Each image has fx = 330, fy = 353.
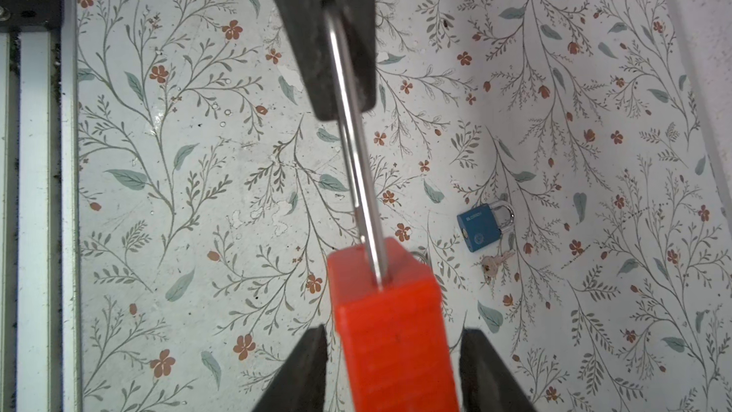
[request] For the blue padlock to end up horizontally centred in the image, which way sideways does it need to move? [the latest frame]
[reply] left
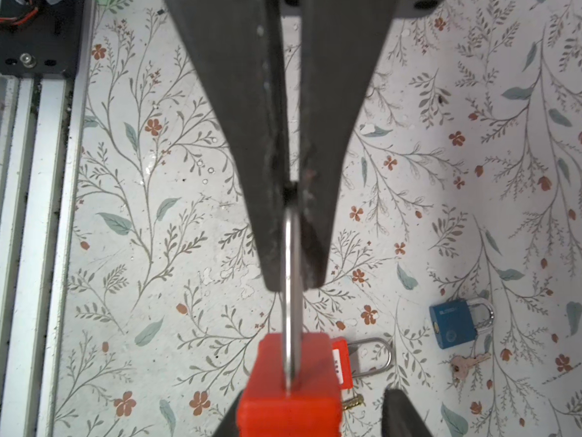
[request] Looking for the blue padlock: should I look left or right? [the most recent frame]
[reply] right
